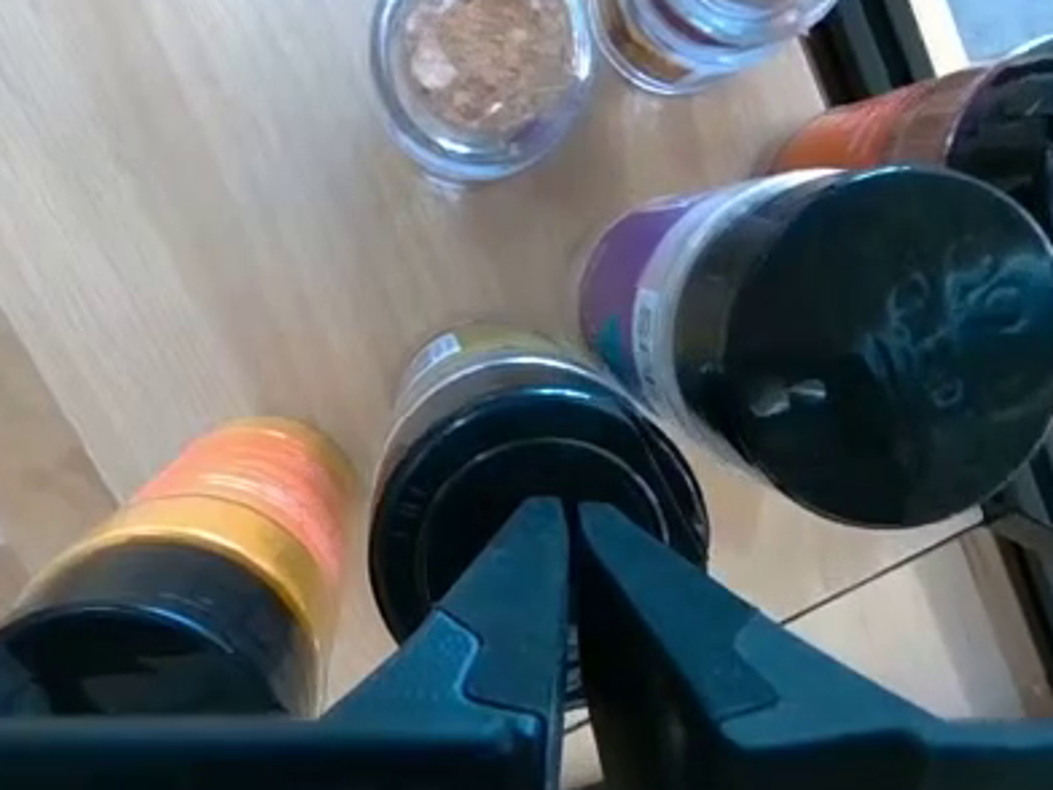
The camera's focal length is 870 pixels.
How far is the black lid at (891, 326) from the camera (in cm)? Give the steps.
Physical span ≈ 4.2 cm
Edge pixels: (755, 463), (1014, 205)
Span in pixels = √((1014 − 755)² + (463 − 205)²) = 366 px
Depth = focal length × physical span ÷ span in pixels = 870 × 4.2 ÷ 366 = 10.0 cm
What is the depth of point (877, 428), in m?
0.102
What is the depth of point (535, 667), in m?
0.064
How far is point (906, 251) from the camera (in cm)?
9.9
